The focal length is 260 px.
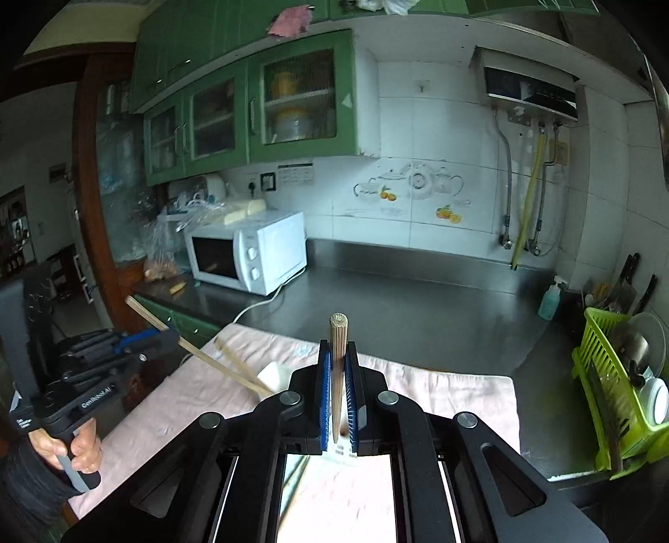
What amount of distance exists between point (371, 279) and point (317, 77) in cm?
76.7

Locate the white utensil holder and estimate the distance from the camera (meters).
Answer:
[274,374], 0.390 meters

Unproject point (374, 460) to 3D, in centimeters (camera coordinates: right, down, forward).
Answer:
(7.0, 29.9, 35.8)

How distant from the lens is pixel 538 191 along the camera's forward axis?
673 mm

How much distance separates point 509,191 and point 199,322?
48.50 inches

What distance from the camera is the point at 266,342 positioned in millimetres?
657

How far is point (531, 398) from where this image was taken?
0.426m

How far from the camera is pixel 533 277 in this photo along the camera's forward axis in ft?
2.656

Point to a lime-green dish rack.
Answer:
(615, 376)

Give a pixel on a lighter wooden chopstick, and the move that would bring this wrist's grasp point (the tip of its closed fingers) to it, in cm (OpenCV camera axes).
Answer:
(338, 342), offset (0.1, -1.1, -1.8)

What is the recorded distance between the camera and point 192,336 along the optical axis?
0.912 meters

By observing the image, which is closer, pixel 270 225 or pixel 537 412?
pixel 537 412

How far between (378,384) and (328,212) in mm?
1032

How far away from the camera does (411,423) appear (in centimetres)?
6.6

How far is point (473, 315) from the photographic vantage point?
0.761 m

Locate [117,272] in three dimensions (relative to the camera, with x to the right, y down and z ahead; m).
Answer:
(-1.086, -0.059, 0.954)

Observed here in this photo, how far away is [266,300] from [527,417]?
0.858 m

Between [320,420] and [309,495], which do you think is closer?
[320,420]

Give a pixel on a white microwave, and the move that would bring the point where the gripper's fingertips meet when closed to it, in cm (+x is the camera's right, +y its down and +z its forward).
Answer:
(250, 250), offset (-27.8, -15.0, 69.7)

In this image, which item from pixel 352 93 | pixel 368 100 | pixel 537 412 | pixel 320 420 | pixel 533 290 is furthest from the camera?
pixel 533 290

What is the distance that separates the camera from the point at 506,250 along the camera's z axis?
0.841 m
